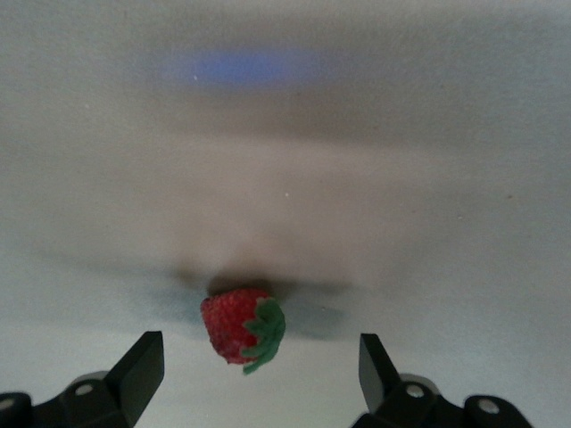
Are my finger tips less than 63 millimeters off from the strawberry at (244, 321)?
yes
